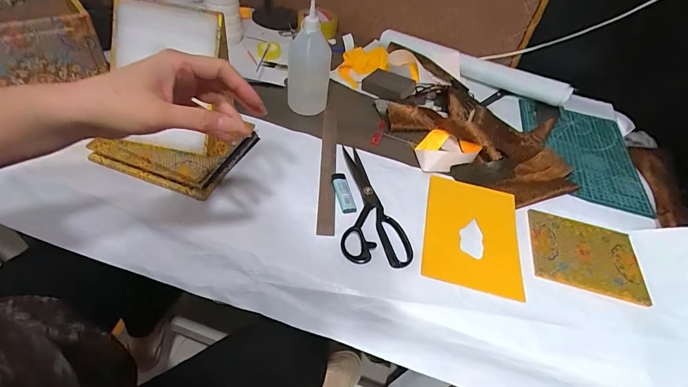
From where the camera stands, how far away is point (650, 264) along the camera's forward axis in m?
0.54

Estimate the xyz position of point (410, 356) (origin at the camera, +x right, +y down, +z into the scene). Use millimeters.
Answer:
(86, 210, 473)

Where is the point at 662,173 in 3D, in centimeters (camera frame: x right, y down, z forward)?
(73.3, -4.5, 84.2)

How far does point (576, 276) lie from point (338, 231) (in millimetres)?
350

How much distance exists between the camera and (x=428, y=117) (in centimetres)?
73.0

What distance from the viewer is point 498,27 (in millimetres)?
1025

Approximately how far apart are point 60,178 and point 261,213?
11.87 inches

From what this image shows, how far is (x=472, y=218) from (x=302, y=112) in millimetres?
391

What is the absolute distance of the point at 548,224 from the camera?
58.6 cm

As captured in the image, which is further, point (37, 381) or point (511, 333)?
point (511, 333)

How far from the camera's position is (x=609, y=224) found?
59.8 cm

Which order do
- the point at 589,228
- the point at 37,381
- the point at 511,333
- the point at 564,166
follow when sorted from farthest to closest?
the point at 564,166 → the point at 589,228 → the point at 511,333 → the point at 37,381

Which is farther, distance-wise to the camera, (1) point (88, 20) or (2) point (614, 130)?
(2) point (614, 130)

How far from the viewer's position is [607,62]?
0.87 metres

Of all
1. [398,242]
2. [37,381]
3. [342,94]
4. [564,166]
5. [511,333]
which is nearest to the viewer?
[37,381]

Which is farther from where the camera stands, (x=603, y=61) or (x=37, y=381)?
(x=603, y=61)

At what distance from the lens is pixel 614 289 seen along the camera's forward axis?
0.52m

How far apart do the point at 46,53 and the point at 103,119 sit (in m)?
0.38

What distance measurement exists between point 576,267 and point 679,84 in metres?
0.66

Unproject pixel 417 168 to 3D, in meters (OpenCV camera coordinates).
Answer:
(0.131, -0.045, 0.648)

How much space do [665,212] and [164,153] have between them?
1012 millimetres

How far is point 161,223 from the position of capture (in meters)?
0.52

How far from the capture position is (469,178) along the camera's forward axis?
2.104 ft
